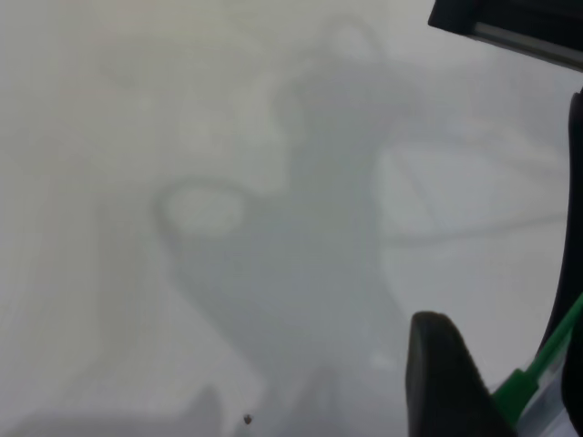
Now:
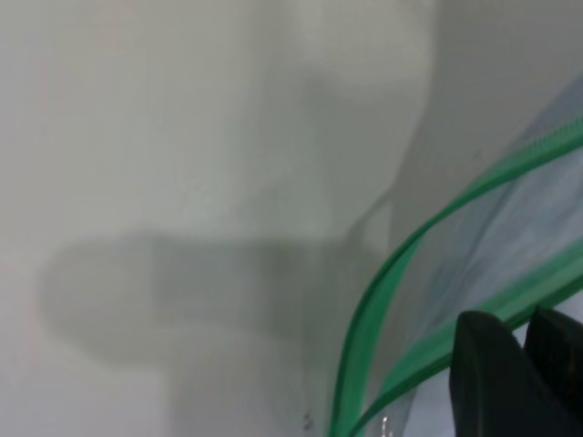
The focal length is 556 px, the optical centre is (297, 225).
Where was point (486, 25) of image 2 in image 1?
[138, 377]
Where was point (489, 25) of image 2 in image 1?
[140, 376]
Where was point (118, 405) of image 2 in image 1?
out of view
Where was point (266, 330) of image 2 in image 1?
out of view
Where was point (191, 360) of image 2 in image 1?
out of view
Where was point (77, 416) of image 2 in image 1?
out of view
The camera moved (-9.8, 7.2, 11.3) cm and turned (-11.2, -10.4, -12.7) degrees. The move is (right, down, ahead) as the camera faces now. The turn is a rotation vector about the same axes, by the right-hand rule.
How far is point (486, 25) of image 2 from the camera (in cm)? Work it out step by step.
In image 1: (138, 377)
Lens distortion: small
Corrected for the turn = (138, 377) rotated by (11.2, 10.4, 12.7) degrees = (229, 237)
Disparity in x = 229 − 486 = -257 px
Pixels from centre = 229 − 297 = -68 px
Depth = (focal length × move right − pixels from centre × move ahead) ÷ disparity = (556 × (-9.8) − (-68) × 11.3) ÷ (-257) = (-5448.8 − (-768.4)) ÷ (-257) = -4680.4 ÷ (-257) = 18.2 cm
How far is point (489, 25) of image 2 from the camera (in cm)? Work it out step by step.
In image 1: (140, 376)
Lens distortion: small
Corrected for the turn = (140, 376) rotated by (11.2, 10.4, 12.7) degrees = (231, 236)
Disparity in x = 231 − 489 = -258 px
Pixels from centre = 231 − 297 = -66 px
Depth = (focal length × move right − pixels from centre × move ahead) ÷ disparity = (556 × (-9.8) − (-66) × 11.3) ÷ (-258) = (-5448.8 − (-745.8)) ÷ (-258) = -4703 ÷ (-258) = 18.2 cm
